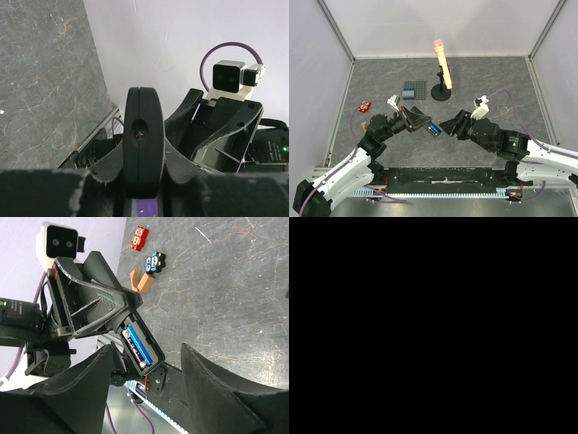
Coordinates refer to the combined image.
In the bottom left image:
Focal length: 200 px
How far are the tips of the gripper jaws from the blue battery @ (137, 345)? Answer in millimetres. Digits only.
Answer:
43
